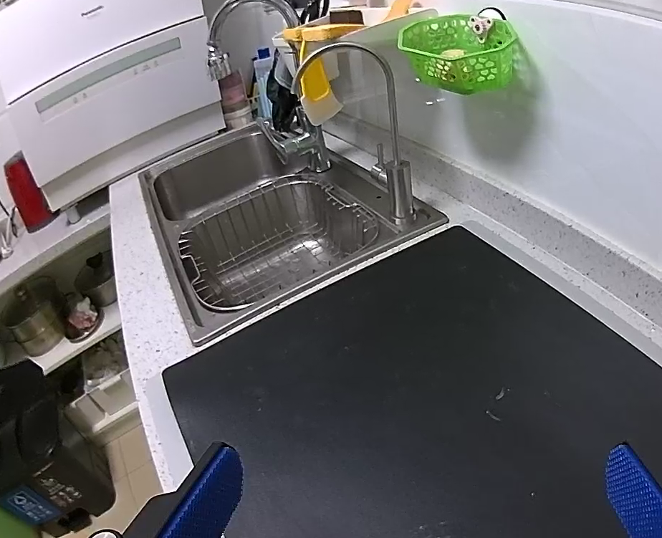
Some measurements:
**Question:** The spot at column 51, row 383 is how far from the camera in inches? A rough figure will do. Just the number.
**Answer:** 50

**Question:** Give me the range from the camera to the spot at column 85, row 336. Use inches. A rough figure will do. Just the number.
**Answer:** 50

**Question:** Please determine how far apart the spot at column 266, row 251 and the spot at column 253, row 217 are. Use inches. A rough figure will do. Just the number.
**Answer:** 3

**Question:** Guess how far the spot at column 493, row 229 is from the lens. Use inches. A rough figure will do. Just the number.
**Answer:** 23

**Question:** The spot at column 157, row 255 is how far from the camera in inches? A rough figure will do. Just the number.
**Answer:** 28

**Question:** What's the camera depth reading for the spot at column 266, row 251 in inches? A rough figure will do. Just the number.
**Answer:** 35

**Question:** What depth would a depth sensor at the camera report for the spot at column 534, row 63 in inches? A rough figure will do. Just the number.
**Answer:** 17

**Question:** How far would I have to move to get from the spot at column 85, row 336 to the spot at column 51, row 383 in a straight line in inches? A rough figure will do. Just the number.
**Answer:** 10

